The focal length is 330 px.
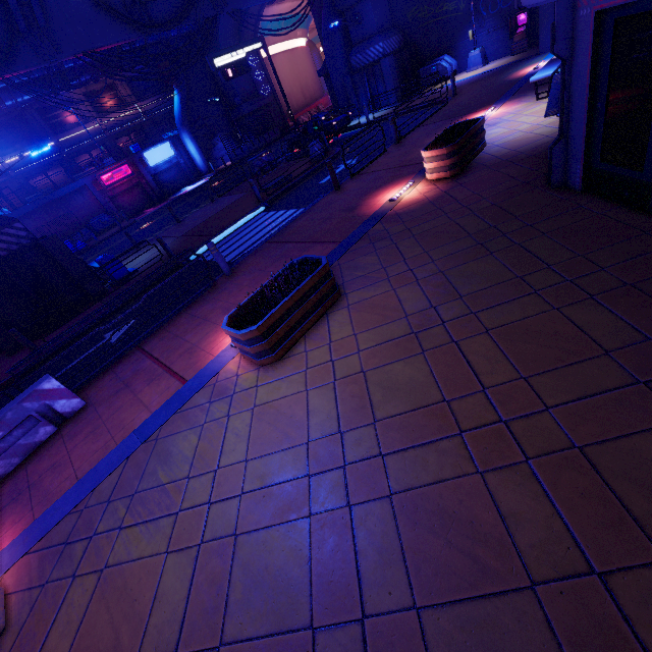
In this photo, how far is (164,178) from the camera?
122 feet

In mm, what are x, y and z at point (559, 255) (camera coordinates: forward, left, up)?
(4992, -3580, 1084)

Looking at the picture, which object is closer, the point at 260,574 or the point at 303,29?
the point at 260,574

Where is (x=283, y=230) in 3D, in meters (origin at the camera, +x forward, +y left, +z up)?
(11.05, 1.43, 3.23)

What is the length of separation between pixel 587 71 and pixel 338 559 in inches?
296

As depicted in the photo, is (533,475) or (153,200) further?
(153,200)

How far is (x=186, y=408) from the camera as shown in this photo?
561 cm

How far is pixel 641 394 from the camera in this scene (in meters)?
3.10

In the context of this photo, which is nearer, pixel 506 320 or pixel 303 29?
pixel 506 320

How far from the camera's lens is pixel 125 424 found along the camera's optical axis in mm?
5941

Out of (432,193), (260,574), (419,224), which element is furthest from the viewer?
(432,193)

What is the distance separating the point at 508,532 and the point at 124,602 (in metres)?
3.93

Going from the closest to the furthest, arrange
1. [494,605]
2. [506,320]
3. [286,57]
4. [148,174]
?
[494,605] → [506,320] → [148,174] → [286,57]

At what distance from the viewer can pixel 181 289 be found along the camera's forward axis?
10992 mm

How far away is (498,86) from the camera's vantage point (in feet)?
50.4

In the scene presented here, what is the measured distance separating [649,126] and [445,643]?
6.58 metres

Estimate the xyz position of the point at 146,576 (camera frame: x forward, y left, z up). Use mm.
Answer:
(3596, 1983, -2759)

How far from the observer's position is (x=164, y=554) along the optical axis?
3705 millimetres

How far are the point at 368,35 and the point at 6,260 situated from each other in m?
25.2

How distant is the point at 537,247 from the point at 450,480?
4198mm

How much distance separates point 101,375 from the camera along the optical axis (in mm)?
7875

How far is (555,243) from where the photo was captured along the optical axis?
5.23 meters

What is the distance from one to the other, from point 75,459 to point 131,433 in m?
1.13
